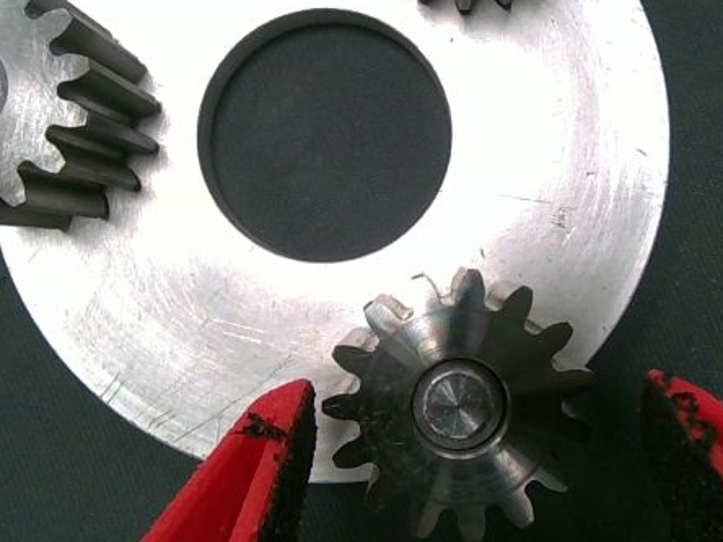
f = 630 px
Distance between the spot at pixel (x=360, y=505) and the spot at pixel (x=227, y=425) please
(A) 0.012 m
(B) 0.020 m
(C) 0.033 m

(C) 0.033 m

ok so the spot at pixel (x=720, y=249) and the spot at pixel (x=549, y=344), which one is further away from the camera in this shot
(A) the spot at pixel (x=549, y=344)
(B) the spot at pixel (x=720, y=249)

(B) the spot at pixel (x=720, y=249)

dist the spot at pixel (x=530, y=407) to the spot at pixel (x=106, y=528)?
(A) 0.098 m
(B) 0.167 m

(A) 0.098 m

